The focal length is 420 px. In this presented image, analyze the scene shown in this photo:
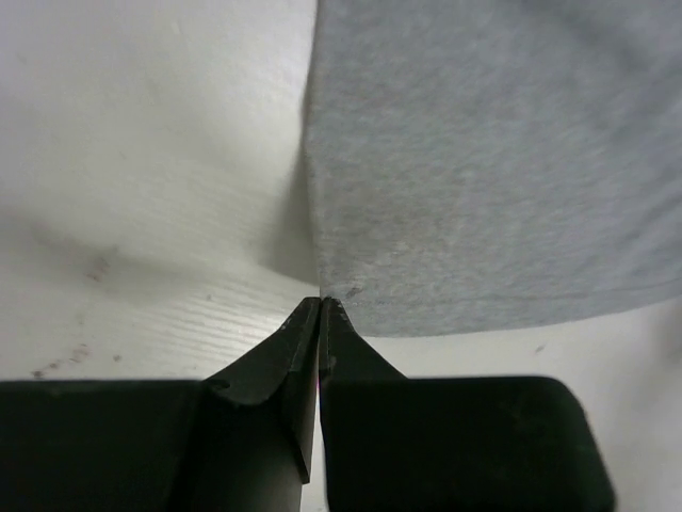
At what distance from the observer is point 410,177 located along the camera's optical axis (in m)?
0.201

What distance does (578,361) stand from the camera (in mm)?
310

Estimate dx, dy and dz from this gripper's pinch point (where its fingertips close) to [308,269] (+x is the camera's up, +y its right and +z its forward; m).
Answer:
(0.013, -0.007, 0.043)

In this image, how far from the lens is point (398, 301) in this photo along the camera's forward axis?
21.8 cm

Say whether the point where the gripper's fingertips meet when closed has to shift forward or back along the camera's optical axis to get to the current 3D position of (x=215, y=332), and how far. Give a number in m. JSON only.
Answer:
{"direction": "forward", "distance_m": 0.034}

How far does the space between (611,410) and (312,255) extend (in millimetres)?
326

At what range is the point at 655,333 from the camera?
346 millimetres

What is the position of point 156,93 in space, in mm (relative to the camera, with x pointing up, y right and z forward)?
(60, -63, 146)

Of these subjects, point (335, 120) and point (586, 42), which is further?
point (586, 42)

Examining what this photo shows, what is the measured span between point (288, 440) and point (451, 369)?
8.34 inches

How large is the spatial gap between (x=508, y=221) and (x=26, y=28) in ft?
0.745

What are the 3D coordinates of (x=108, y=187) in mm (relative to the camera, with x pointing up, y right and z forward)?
(27, -81, 149)

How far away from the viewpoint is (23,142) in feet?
0.444

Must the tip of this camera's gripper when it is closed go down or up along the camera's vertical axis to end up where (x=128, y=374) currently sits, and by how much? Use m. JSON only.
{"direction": "down", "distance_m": 0.031}

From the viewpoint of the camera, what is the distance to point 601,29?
0.214 meters

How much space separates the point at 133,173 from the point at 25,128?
0.113ft

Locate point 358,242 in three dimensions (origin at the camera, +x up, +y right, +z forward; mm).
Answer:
(9, 12, 200)

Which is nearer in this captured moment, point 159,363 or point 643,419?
point 159,363

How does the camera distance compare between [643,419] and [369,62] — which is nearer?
[369,62]

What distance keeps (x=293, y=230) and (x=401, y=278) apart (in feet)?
0.216

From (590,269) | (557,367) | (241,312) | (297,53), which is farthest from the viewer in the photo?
(557,367)

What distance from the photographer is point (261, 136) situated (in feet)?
0.544

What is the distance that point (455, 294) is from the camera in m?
0.234

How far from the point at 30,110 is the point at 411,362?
0.675 ft

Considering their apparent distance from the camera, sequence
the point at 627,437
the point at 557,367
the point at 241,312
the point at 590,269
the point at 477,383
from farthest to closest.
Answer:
the point at 627,437 → the point at 557,367 → the point at 590,269 → the point at 241,312 → the point at 477,383

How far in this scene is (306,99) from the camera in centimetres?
16.9

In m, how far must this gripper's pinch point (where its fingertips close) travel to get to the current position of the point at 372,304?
0.068
